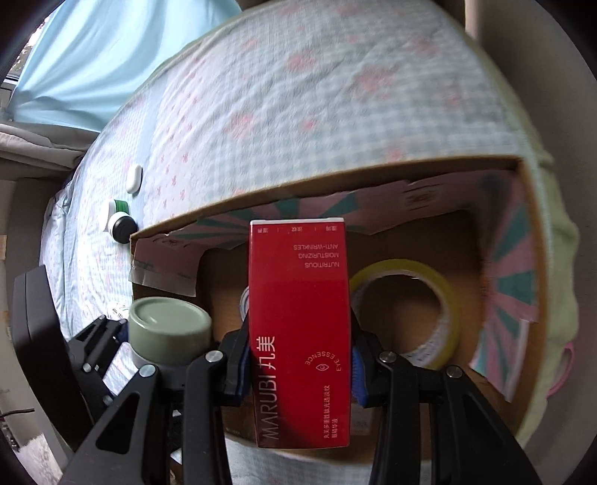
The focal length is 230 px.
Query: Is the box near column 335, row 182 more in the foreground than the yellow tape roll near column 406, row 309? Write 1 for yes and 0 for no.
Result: 1
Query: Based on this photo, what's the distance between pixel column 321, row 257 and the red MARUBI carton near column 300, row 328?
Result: ~0.031 metres.
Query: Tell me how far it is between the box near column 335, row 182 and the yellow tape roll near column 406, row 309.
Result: ~0.130 metres.
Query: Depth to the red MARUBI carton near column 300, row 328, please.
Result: ~0.089 metres.
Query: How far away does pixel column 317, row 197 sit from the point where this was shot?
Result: ~0.119 metres.
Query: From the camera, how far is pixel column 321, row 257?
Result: ~0.096 metres.
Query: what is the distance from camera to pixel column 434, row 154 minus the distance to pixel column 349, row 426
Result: ~0.090 metres.
